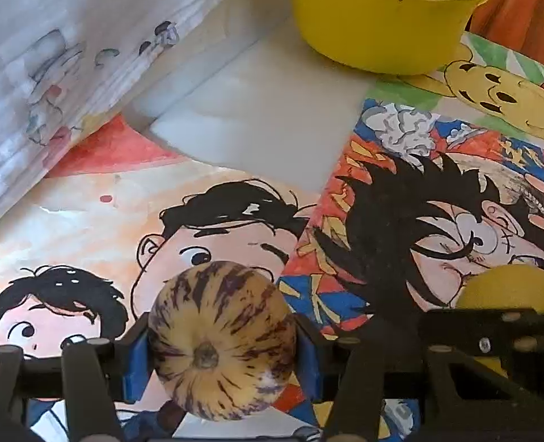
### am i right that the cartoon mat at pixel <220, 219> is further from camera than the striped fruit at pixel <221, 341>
Yes.

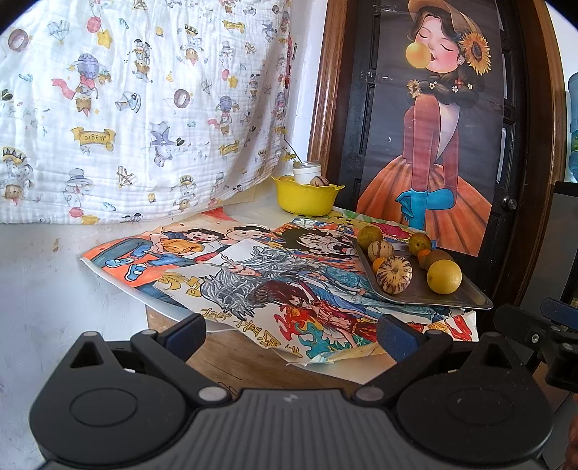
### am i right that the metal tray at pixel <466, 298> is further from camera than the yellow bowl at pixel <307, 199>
No.

